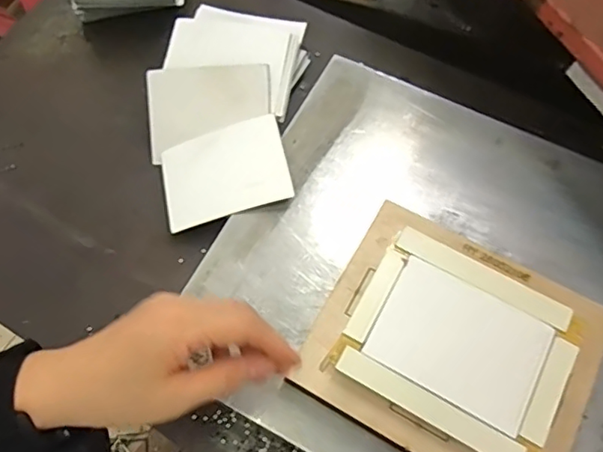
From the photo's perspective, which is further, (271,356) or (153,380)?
(271,356)

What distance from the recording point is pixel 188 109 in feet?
1.603

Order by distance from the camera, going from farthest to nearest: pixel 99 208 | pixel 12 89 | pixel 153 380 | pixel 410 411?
pixel 12 89 > pixel 99 208 > pixel 410 411 > pixel 153 380

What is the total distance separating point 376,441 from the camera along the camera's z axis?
0.388m

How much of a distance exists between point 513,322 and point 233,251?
0.206 m

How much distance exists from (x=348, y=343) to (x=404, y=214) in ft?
0.368

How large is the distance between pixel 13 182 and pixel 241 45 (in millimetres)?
242

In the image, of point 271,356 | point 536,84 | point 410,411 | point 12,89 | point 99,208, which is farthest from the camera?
point 536,84

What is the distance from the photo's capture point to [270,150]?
0.470 metres

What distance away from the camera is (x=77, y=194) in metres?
0.488

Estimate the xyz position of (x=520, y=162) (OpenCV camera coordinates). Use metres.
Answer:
(0.181, -0.053, 0.493)

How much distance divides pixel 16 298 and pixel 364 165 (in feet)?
1.008

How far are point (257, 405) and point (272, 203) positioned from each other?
6.21 inches

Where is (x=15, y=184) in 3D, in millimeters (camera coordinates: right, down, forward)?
(-261, -38, 487)

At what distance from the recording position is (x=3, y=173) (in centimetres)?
48.7

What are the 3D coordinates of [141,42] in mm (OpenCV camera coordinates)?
(-163, -187, 557)

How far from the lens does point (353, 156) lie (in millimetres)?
484

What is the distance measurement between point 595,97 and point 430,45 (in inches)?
11.06

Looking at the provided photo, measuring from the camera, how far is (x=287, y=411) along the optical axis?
39.4 cm

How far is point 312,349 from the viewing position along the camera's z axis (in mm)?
392

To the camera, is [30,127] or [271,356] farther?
[30,127]

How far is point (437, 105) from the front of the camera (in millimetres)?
511

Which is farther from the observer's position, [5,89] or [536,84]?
[536,84]
